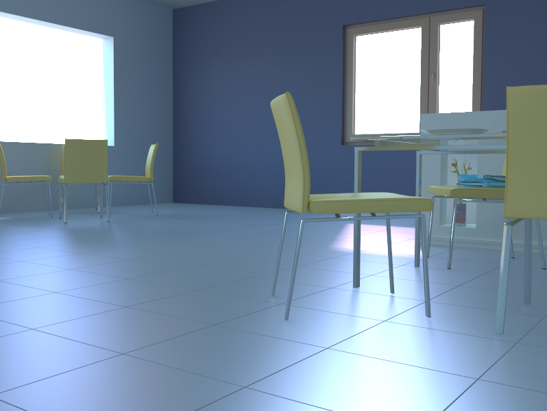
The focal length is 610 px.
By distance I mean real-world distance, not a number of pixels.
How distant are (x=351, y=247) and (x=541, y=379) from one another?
2255mm

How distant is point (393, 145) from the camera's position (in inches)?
95.1

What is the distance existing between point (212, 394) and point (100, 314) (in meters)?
0.79

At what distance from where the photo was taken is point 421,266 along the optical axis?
9.65 ft

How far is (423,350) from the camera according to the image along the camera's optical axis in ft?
5.20

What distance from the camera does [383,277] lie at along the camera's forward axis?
2637 millimetres

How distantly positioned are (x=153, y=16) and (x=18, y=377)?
6817mm

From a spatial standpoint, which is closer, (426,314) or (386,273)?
(426,314)

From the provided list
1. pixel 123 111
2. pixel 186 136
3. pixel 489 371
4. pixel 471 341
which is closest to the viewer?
pixel 489 371

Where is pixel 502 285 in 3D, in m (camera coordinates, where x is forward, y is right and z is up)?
(1.75, 0.65, -0.23)

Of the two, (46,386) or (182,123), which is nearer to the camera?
(46,386)

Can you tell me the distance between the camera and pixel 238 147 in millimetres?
7287

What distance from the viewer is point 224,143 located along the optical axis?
7410mm

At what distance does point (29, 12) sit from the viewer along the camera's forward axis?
614 centimetres

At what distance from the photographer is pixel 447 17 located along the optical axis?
5817mm

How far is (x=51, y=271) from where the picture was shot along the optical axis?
2.72 meters

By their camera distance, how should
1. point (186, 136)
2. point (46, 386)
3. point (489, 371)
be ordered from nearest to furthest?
point (46, 386) < point (489, 371) < point (186, 136)

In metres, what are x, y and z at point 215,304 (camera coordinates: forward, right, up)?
(2.09, -0.20, -0.34)

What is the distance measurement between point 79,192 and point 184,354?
18.3ft

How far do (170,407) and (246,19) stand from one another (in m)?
6.48

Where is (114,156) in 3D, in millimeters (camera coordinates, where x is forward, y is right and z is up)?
(7121, -1877, 581)

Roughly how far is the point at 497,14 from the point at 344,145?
1960 mm

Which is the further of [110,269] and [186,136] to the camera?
[186,136]
